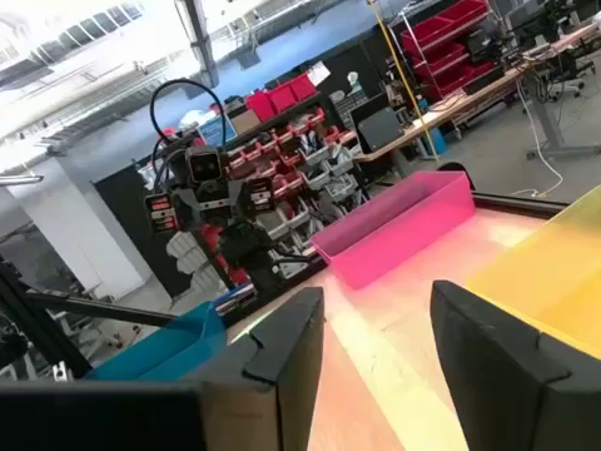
Find the depth of the spot at pixel (461, 393). [mm] Number only.
83
Find the depth of the spot at pixel (314, 147). [mm] Number only.
2363
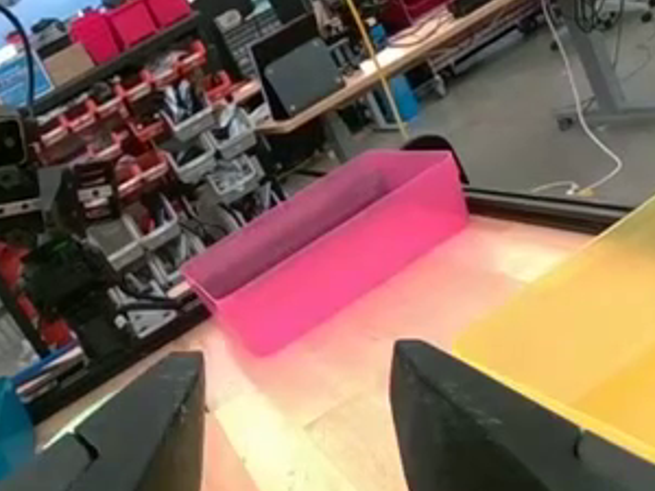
Find the depth of the spot at pixel (429, 33). [mm] Number only.
2606
Find the depth of the spot at pixel (568, 236). [mm] Number only.
561
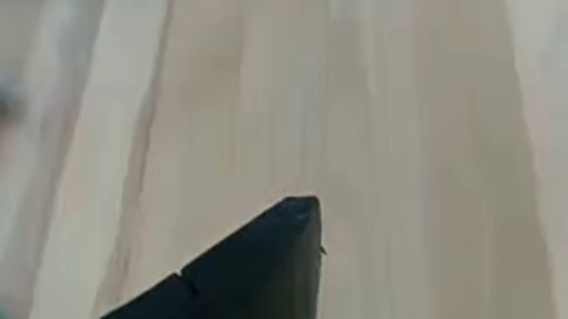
Find the depth of the spot at pixel (332, 44). [mm] Number only.
346
Find the depth of the spot at pixel (446, 293). [mm] Number only.
267
